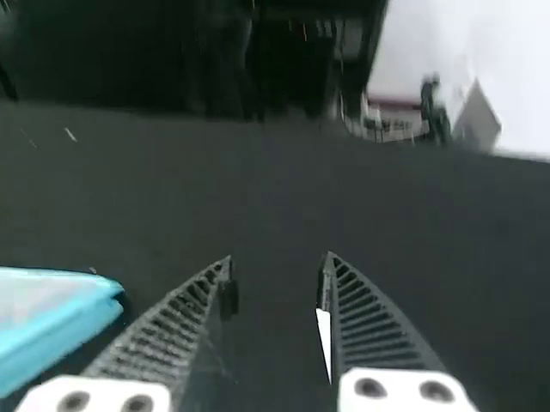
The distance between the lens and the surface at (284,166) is 0.384 m.
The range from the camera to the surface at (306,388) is 0.239 m.
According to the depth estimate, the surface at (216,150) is 0.399 m from the camera.
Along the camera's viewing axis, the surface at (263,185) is 0.364 m out.
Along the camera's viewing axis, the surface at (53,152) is 0.392 m out.
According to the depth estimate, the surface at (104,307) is 0.244 m from the camera.
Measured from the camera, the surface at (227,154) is 0.394 m away.
